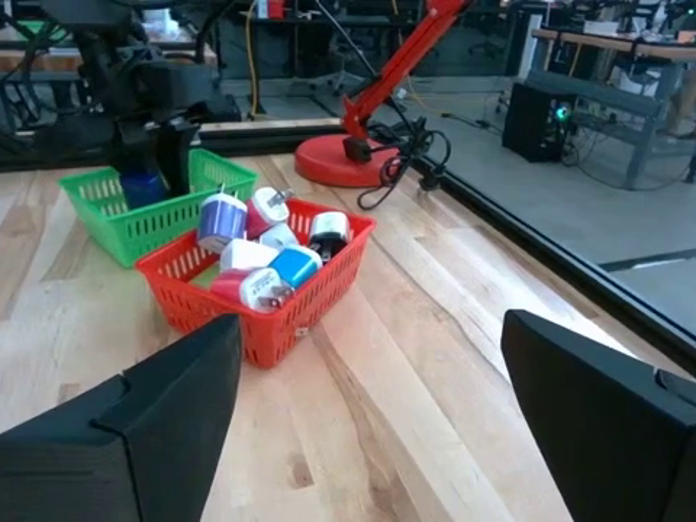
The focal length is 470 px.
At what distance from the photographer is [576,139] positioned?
3.443 metres

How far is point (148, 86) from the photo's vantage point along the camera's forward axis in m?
0.393

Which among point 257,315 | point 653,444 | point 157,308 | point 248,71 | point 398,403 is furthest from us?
point 248,71

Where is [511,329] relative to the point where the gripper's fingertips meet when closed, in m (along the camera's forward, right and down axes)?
(-0.005, 0.027, -0.003)

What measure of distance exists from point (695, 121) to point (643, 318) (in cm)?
380.5

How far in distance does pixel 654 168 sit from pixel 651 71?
636 mm

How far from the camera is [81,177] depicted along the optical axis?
0.432 metres

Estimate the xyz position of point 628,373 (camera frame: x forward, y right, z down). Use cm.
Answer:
(7.4, 4.4, 1.8)

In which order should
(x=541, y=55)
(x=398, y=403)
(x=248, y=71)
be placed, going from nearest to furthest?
1. (x=398, y=403)
2. (x=541, y=55)
3. (x=248, y=71)

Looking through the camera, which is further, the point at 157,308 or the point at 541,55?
the point at 541,55

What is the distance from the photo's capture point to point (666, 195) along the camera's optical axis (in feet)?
9.529

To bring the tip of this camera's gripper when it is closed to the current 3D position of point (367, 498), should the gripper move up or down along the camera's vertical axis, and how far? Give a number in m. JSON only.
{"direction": "down", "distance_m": 0.102}

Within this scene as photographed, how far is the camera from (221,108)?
1.542ft

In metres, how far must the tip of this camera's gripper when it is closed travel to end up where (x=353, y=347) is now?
0.232

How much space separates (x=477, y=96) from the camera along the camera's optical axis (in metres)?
5.025

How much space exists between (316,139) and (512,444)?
497mm

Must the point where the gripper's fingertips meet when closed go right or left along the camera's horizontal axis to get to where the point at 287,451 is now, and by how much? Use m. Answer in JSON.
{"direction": "left", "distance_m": 0.042}

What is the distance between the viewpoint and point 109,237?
1.283 ft

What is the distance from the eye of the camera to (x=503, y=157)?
3390 mm

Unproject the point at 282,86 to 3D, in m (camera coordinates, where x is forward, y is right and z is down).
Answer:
(4.649, -0.652, -1.725)

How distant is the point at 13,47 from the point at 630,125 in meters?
3.283

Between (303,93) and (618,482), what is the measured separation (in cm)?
506.8

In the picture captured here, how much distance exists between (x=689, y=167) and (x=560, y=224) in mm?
1431

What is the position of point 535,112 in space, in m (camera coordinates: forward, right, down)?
(3.202, 1.271, -1.006)

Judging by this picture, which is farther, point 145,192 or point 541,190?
point 541,190

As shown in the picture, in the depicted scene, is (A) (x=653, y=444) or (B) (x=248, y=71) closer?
(A) (x=653, y=444)

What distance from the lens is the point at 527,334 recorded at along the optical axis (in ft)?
0.314
